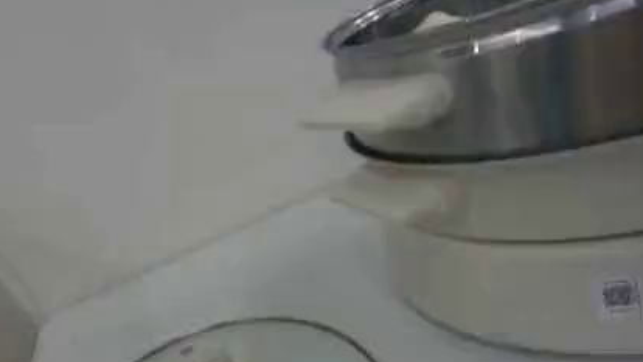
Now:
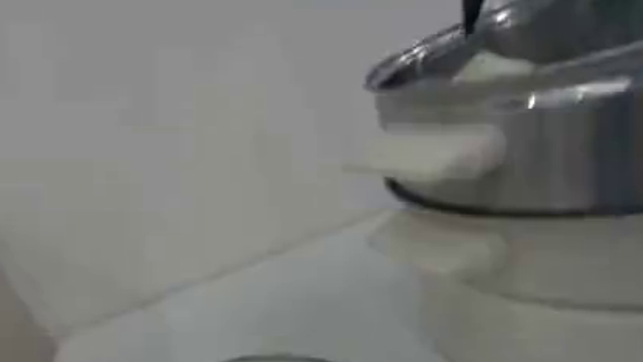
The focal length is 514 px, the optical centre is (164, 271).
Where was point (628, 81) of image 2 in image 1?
[559, 22]
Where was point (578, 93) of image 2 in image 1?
[516, 37]
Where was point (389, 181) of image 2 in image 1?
[349, 137]
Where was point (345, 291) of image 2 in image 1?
[317, 252]
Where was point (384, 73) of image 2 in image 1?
[340, 37]
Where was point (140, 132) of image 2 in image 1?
[107, 108]
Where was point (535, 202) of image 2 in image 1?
[482, 146]
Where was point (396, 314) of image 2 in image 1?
[366, 270]
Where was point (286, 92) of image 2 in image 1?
[250, 59]
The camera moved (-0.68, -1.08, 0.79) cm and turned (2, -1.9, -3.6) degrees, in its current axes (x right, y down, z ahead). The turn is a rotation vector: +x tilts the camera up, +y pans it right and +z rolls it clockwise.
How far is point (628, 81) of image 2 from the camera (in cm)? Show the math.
Match in image 1: (559, 22)
Lens distortion: small
With the camera's turn undone = (559, 22) rotated by (-2, 1.9, 3.6) degrees = (595, 63)
Shift in x = 595 - 628 = -33 px
Pixels from centre = 595 - 164 = 431 px
Depth = (focal length * move right - pixels from centre * move ahead) / shift = (514 * (-0.68) - 431 * 0.79) / (-33) = (-349.52 - 340.49) / (-33) = -690.01 / (-33) = 20.9 cm
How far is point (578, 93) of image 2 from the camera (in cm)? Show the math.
Match in image 1: (516, 37)
Lens distortion: small
With the camera's turn undone = (516, 37) rotated by (-2, 1.9, 3.6) degrees = (550, 76)
Shift in x = 550 - 578 = -28 px
Pixels from centre = 550 - 164 = 386 px
Depth = (focal length * move right - pixels from centre * move ahead) / shift = (514 * (-0.68) - 386 * 0.79) / (-28) = (-349.52 - 304.94) / (-28) = -654.46 / (-28) = 23.4 cm
